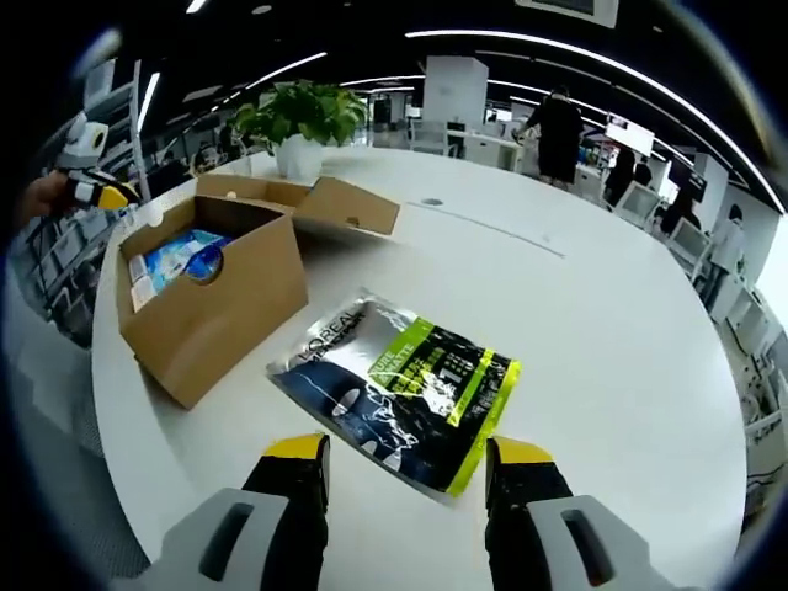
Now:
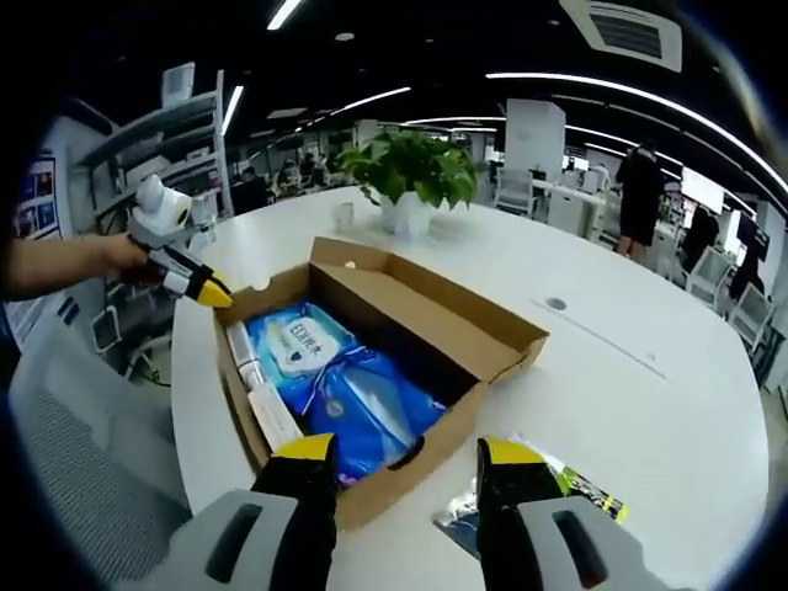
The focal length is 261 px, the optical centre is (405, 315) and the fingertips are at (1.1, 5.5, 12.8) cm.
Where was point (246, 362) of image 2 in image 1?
[139, 278]
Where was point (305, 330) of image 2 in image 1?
[189, 249]
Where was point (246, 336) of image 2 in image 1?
[142, 262]
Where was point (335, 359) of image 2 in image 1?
[202, 250]
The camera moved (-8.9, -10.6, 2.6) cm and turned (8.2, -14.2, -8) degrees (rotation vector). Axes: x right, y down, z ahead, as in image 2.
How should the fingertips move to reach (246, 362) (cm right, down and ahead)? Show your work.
Match in image 1: (139, 278)
Lens distortion: too large to triangulate
Estimated depth ≈ 24.4 cm
Right of the camera ≈ -17.3 cm
Down from the camera ≈ 5.1 cm
Offset = (right, down, depth) - fingertips = (-17.3, 5.1, 24.4) - (1.1, 5.5, 12.8) = (-18.4, -0.4, 11.6) cm
Between the fingers? no
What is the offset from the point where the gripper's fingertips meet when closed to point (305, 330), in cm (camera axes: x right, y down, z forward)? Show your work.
Match in image 1: (189, 249)
Lens distortion: too large to triangulate
Estimated depth ≈ 31.5 cm
Right of the camera ≈ -12.6 cm
Down from the camera ≈ 1.9 cm
Offset = (right, down, depth) - fingertips = (-12.6, 1.9, 31.5) - (1.1, 5.5, 12.8) = (-13.7, -3.6, 18.7) cm
Between the fingers? no
